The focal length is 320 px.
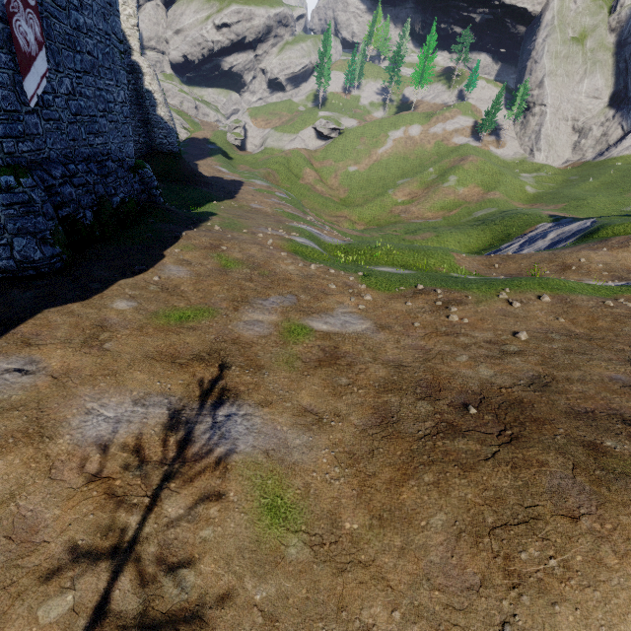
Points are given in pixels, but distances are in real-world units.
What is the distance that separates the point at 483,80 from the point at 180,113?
2850 inches

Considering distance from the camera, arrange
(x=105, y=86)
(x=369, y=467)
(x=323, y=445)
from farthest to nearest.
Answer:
(x=105, y=86), (x=323, y=445), (x=369, y=467)

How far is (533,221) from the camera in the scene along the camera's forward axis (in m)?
37.5

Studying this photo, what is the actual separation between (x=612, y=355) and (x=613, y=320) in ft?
8.05

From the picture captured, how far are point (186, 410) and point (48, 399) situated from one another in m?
2.39

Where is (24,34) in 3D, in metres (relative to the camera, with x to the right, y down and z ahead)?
(-8.40, -8.11, 9.09)

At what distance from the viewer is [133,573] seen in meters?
4.15

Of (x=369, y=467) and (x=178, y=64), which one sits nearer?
(x=369, y=467)

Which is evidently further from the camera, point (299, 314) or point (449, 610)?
point (299, 314)

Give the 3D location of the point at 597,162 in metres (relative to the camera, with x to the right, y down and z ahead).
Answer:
(53.19, -28.87, 59.41)

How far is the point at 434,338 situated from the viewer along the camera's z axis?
9117 mm

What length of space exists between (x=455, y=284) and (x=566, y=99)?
81.4 metres

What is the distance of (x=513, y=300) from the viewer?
10836 millimetres

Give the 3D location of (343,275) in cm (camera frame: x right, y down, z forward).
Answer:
(121, -172, 1358)

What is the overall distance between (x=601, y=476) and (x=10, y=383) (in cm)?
996

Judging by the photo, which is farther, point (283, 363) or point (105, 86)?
point (105, 86)

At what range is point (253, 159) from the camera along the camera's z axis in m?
66.7

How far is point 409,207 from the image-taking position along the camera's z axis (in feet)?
183

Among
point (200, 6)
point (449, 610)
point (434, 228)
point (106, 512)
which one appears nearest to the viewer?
point (449, 610)

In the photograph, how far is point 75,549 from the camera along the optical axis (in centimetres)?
421

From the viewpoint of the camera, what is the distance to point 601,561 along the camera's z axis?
150 inches

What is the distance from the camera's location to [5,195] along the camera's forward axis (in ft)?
28.5

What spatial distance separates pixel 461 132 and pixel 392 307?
3017 inches
